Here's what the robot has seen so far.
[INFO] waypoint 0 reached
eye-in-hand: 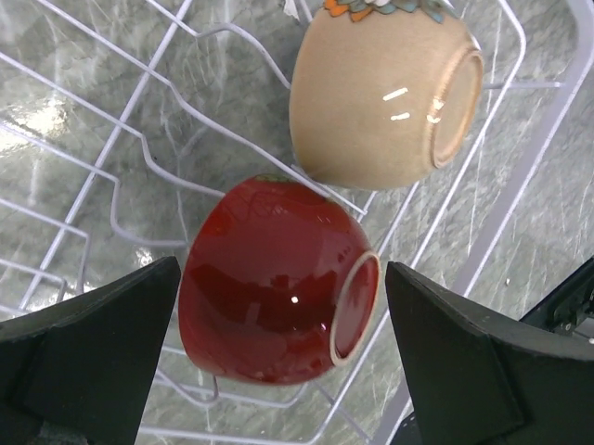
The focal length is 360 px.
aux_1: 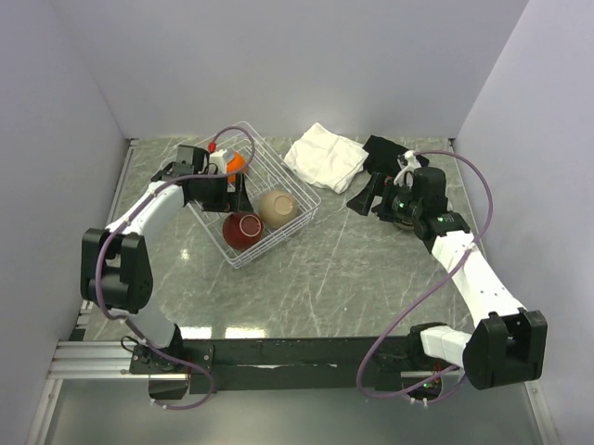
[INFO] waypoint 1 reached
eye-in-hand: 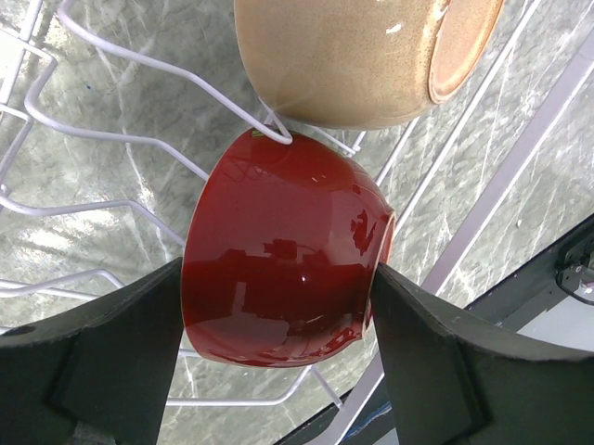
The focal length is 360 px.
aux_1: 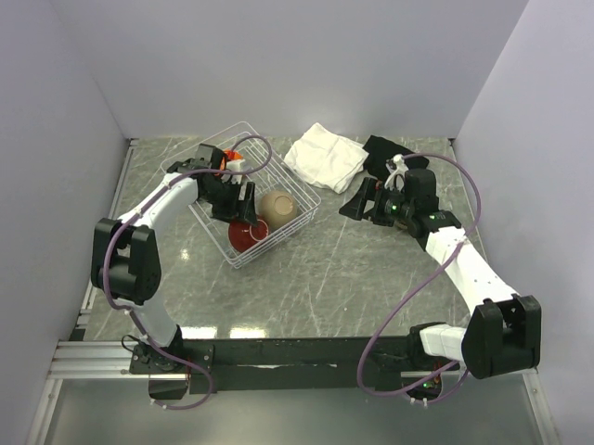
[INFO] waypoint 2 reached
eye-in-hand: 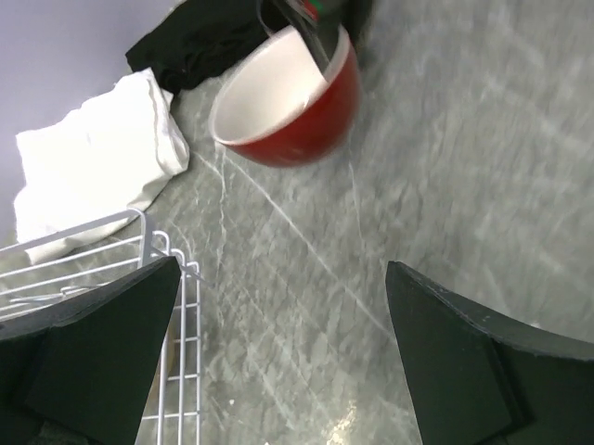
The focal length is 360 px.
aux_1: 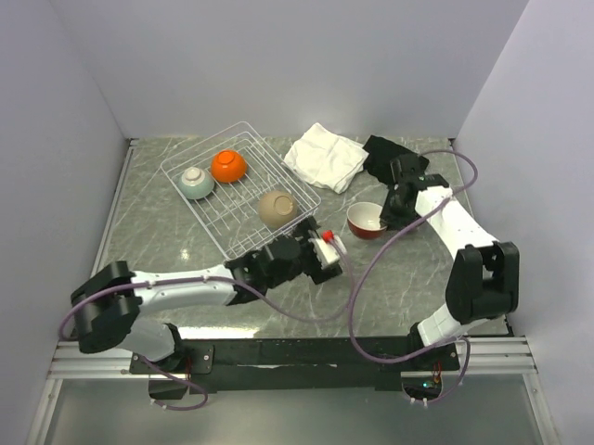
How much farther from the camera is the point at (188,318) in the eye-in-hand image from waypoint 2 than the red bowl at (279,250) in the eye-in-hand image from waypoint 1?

23.6 cm

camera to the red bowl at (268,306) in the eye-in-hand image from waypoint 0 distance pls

about 15.0 cm

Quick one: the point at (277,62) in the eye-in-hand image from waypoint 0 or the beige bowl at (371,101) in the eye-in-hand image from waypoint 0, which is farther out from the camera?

the point at (277,62) in the eye-in-hand image from waypoint 0

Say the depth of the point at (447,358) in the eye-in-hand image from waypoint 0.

about 8.8 cm

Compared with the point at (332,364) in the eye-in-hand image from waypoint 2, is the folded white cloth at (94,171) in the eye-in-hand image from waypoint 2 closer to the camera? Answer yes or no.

no

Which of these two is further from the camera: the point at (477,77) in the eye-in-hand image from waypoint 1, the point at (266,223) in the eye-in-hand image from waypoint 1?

the point at (477,77) in the eye-in-hand image from waypoint 1

